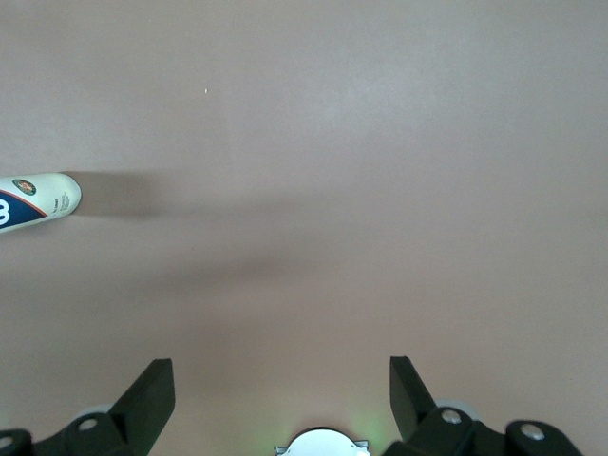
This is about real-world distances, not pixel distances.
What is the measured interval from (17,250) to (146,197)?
25.4 centimetres

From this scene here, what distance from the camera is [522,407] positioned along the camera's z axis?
699mm

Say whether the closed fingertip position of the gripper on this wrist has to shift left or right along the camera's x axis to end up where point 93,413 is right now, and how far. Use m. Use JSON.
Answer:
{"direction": "left", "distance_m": 0.052}

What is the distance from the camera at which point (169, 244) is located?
2.071 feet

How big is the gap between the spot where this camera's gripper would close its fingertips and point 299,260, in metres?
0.473

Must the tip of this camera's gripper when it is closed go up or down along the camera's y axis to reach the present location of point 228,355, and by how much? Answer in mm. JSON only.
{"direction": "down", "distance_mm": 174}

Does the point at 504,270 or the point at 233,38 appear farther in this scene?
the point at 504,270

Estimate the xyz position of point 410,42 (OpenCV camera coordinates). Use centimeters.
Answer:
(15.9, -28.5, 55.5)

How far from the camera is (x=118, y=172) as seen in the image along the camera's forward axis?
60.3 cm

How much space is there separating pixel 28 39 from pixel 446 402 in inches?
37.07

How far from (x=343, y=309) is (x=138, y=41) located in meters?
0.548

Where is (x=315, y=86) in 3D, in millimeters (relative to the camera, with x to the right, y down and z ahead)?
(15, -222, 571)

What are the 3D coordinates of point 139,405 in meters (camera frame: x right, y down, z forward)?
(-0.054, 0.057, 0.118)

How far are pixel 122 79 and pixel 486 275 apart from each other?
0.686 meters

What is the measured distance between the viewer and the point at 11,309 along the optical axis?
0.659 meters

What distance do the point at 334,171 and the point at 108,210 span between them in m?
0.386

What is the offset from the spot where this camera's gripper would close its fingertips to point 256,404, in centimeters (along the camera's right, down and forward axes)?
(-8.6, 27.6, 54.0)

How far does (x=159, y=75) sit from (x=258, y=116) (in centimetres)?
16.6

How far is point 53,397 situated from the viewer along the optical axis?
27.61 inches

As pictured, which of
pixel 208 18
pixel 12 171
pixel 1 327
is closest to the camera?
pixel 208 18

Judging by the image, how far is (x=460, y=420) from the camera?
101 millimetres

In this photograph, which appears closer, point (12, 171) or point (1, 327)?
point (12, 171)

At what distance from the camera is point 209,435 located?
0.721 meters

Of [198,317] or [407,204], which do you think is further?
[198,317]

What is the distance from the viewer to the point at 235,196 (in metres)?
0.611

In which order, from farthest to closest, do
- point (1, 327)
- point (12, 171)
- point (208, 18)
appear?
1. point (1, 327)
2. point (12, 171)
3. point (208, 18)

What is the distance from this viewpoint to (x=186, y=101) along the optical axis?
0.577 meters
